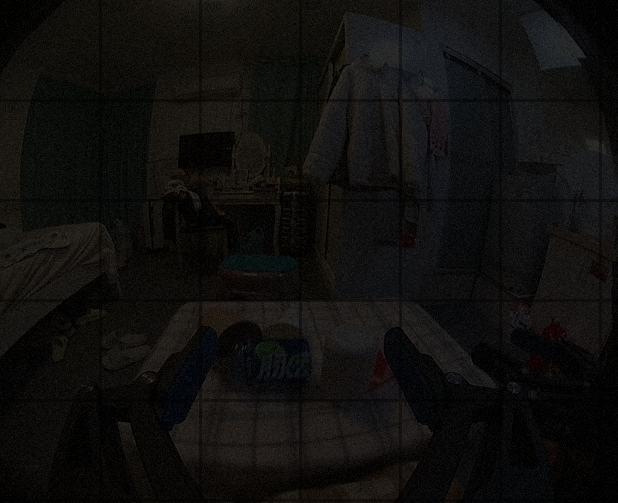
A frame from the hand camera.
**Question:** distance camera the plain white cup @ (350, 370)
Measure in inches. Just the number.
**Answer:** 10.2

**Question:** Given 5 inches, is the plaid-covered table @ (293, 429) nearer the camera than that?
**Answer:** no

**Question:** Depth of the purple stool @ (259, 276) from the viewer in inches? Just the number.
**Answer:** 34.1

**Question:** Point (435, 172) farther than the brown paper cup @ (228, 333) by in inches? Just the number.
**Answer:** 34.8

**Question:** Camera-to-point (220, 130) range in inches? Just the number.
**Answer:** 96.1

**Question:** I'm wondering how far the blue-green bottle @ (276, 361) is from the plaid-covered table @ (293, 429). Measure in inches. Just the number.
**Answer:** 3.7

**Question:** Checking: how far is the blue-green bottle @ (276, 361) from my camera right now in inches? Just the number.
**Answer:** 11.5

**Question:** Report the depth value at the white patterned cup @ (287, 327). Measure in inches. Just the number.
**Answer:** 14.1

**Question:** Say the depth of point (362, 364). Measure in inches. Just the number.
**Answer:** 10.1

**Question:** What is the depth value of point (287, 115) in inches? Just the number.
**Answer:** 95.2

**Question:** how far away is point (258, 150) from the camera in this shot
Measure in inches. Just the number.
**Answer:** 98.9

